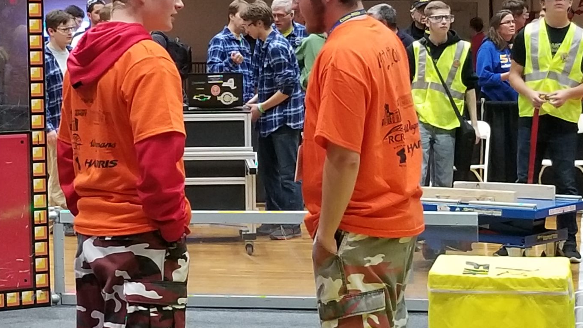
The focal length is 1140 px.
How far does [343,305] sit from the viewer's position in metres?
3.05

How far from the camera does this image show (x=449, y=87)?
24.5ft

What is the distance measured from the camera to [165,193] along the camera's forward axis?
2905 millimetres

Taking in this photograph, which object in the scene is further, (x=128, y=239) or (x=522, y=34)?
(x=522, y=34)

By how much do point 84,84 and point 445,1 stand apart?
14182mm

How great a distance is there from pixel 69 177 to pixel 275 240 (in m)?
3.02

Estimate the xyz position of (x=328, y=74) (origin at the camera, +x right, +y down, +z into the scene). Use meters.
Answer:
(0.10, -0.23, 2.92)

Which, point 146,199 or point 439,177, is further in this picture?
point 439,177

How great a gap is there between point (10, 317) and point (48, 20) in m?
3.06

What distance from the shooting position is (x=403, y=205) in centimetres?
306

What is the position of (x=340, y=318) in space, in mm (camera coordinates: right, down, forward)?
(129, 410, 3056)

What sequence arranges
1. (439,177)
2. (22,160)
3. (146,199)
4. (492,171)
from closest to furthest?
1. (146,199)
2. (22,160)
3. (439,177)
4. (492,171)

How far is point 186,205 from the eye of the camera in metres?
3.10

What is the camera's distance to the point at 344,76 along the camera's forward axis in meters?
2.89

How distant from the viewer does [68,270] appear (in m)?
7.13

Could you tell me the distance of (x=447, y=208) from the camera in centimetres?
610

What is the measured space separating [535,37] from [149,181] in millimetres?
4617

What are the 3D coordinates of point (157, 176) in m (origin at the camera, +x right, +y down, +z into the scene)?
(-0.34, 0.03, 2.89)

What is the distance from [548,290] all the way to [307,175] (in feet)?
2.66

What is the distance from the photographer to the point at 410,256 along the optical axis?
3159 mm

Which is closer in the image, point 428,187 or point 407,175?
point 407,175

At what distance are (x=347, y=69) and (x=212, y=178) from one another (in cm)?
542

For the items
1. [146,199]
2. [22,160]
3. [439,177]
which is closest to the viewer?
[146,199]
